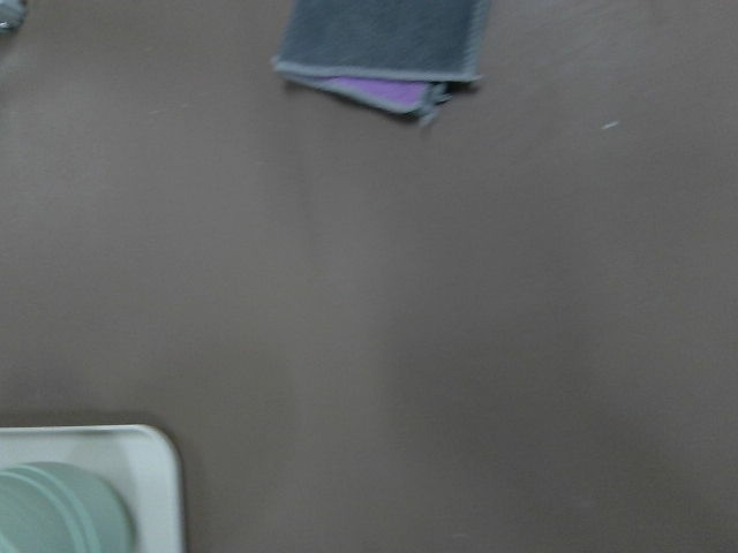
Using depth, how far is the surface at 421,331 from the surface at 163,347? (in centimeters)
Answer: ~19.6 centimeters
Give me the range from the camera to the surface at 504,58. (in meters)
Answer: ~0.315 meters
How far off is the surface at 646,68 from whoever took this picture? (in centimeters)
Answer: ~29.1 centimeters
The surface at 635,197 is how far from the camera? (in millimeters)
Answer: ~293 millimeters
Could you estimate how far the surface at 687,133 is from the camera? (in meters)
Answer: ~0.285 meters
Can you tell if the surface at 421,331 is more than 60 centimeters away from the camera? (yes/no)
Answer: No
